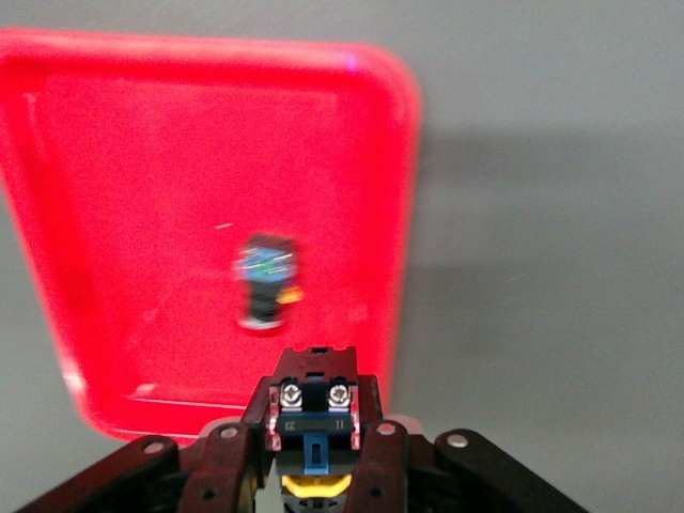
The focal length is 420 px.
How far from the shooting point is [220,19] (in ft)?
0.81

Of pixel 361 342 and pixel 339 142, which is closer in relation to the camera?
pixel 339 142

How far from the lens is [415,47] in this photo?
0.817ft

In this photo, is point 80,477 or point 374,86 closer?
point 80,477

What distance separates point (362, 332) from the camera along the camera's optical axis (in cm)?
33.4

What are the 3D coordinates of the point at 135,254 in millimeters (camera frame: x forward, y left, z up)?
(322, 164, 5)

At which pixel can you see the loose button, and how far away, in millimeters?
(268, 275), 297 millimeters

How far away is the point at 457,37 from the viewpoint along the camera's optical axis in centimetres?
24.5

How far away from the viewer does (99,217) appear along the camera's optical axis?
1.013 ft

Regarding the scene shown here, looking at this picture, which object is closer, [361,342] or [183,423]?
[361,342]

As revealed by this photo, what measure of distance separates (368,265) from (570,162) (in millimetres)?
154

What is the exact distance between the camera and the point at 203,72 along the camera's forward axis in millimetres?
254

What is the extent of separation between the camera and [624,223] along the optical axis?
0.959ft

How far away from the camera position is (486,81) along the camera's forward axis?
10.06 inches

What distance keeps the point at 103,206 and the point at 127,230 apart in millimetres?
23

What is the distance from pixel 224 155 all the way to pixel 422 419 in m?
0.29

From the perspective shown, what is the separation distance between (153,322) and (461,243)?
10.31 inches

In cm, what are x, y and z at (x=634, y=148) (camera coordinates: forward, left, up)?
(26.9, -18.9, 7.4)
